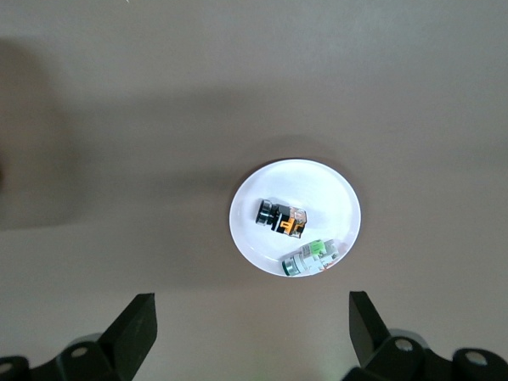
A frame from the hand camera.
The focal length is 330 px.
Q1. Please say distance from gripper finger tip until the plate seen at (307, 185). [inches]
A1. Approx. 12.0 in.

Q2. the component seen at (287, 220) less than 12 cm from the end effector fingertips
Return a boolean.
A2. False

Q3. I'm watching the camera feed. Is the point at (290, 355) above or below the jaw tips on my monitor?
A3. Below.

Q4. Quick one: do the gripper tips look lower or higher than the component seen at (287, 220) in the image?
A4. Lower.

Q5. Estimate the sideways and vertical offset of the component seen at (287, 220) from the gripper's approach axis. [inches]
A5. Right by 1.3 in, down by 1.1 in.

